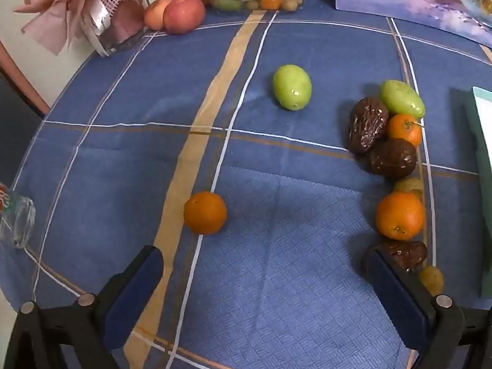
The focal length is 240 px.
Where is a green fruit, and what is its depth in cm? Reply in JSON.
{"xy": [290, 81], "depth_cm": 22.2}
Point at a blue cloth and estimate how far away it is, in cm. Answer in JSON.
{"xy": [284, 327], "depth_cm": 15.7}
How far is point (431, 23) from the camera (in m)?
0.289
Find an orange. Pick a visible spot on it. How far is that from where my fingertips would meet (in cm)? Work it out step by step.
Where the fingertips would meet: at (261, 239), depth ≈ 13.1 cm
Orange: at (204, 211), depth ≈ 18.2 cm
Forward = object depth − fingertip depth = 18.2 − 13.1 = 5.1 cm
Right of the fingertips ≈ -4.4 cm
Down from the fingertips ≈ -0.8 cm
Straight-line distance = √(forward² + right² + down²) = √(5.1² + (-4.4)² + (-0.8)²) = 6.8 cm
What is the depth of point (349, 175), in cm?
20.3
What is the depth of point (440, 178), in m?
0.187
